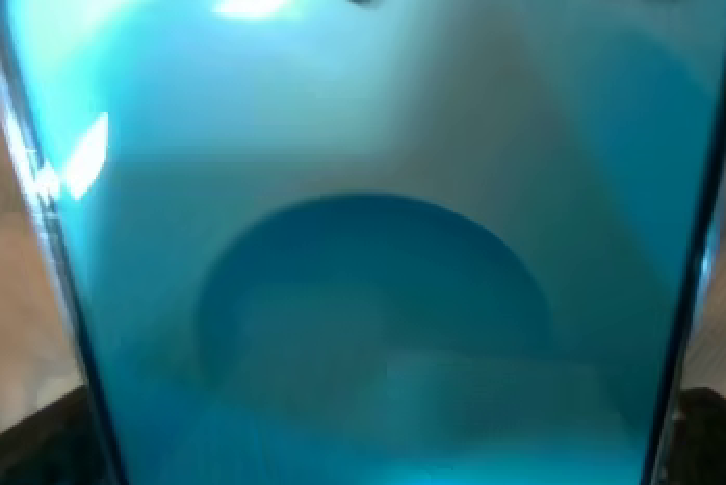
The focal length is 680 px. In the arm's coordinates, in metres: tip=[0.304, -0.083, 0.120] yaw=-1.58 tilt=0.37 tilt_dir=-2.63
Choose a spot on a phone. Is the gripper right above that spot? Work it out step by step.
Phone: pixel (371, 121)
Going straight down, the gripper lands at: (385, 427)
Error right in the picture ≈ 0.001 m
Error up in the picture ≈ 0.046 m
Picture right, in the arm's axes = (cos(yaw), sin(yaw)) = (cos(-1.58), sin(-1.58)) = (-0.009, -1.000)
Picture up, in the arm's axes = (-sin(yaw), cos(yaw)) = (1.000, -0.009)
Move = error right × picture right + error up × picture up = 0.001 × (-0.009, -1.000) + 0.046 × (1.000, -0.009) = (0.046, -0.001) m
New position = tip + move = (0.304, -0.083) + (0.046, -0.001) = (0.350, -0.084) m
Distance to move = √(0.046² + (-0.001)²) = 0.046 m
Lined up (within 0.02 m)? 0.046 ≥ 0.02, so no
